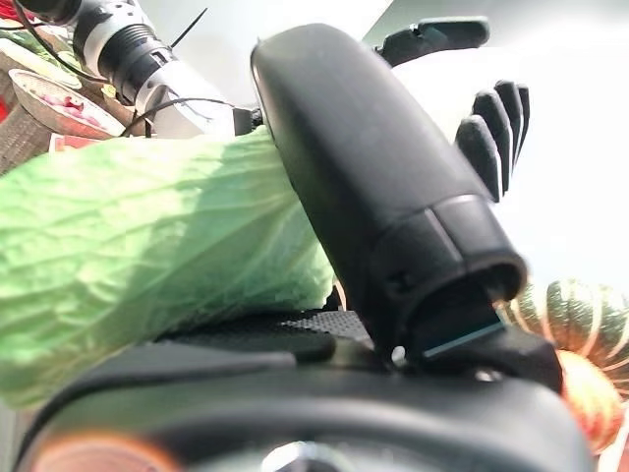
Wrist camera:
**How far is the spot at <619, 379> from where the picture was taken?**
40.7cm.

